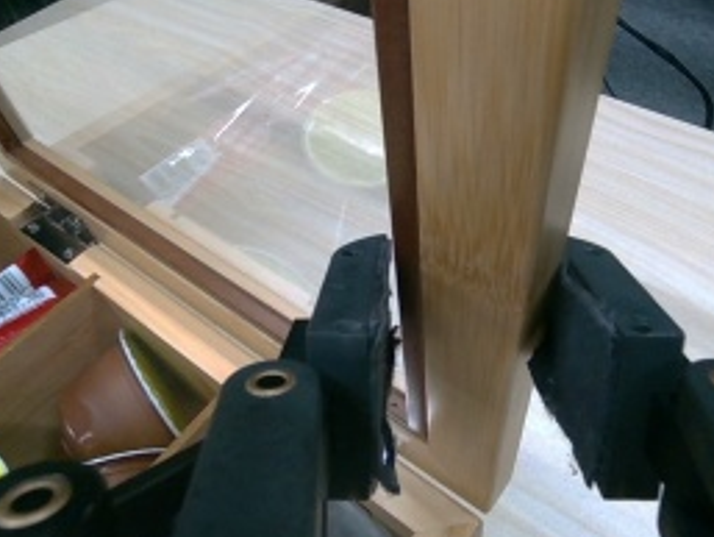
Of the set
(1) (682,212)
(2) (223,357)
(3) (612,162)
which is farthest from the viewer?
(3) (612,162)

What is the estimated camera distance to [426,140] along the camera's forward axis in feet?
0.232

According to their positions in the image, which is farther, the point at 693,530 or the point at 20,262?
the point at 20,262

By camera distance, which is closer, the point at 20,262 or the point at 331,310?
the point at 331,310

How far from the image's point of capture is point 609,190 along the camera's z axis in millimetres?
306

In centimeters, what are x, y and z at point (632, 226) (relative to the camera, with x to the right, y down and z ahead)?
(13.8, -2.1, 29.0)

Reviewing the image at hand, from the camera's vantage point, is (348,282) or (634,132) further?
(634,132)

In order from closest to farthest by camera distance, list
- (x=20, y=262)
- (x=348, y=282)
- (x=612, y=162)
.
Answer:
1. (x=348, y=282)
2. (x=20, y=262)
3. (x=612, y=162)

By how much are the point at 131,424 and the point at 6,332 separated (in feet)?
0.195

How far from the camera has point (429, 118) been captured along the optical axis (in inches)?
2.68

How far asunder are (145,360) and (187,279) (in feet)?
0.111

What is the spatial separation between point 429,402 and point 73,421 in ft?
0.453

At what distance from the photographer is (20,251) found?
0.251 meters

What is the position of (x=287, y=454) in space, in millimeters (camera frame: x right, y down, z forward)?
(-6, 18, 59)

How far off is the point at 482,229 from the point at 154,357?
16.1 cm

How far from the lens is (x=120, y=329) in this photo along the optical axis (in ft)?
0.714

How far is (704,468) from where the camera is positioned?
0.059 m

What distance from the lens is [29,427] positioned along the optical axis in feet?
0.722

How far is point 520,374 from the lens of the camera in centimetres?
9.6

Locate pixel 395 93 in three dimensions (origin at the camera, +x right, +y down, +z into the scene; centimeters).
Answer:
(0.5, -2.0, 6.8)

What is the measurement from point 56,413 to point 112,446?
0.040 meters

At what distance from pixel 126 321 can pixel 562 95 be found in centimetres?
18.2

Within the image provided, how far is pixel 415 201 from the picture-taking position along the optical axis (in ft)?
0.259
